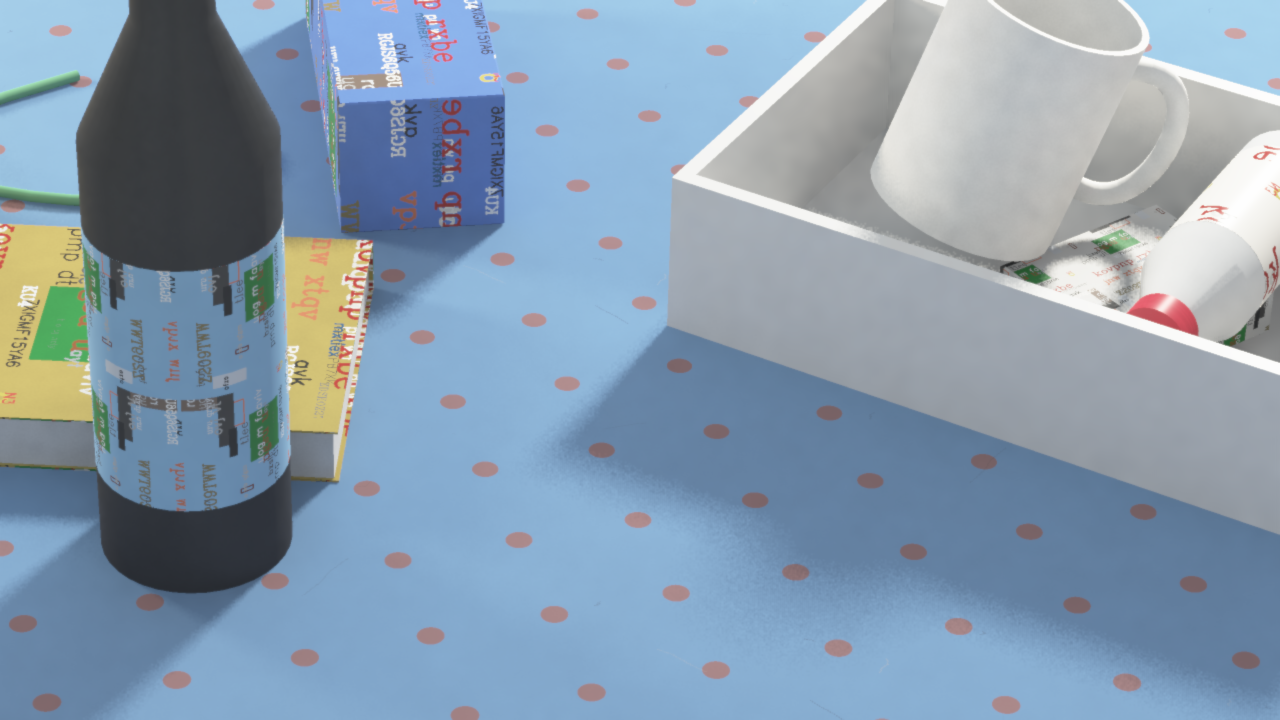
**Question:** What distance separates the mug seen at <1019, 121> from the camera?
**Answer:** approx. 1.68 meters

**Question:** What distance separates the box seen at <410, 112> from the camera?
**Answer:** approx. 1.76 meters

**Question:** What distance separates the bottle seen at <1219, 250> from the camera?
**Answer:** approx. 1.66 meters

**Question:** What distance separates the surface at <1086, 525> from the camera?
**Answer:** approx. 1.62 meters

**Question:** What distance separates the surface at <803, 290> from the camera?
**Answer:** approx. 1.69 meters

